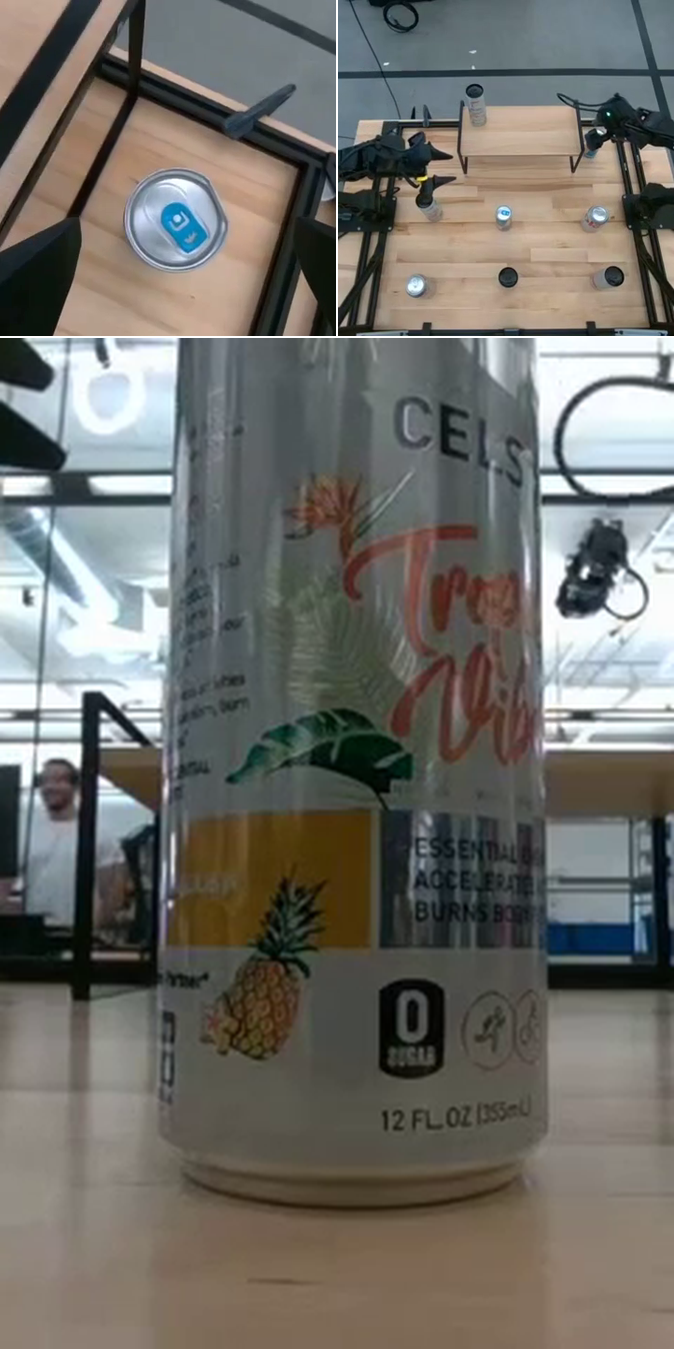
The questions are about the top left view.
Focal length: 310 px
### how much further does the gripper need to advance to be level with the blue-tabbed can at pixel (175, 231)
4.1 cm

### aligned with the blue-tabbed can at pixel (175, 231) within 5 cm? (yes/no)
yes

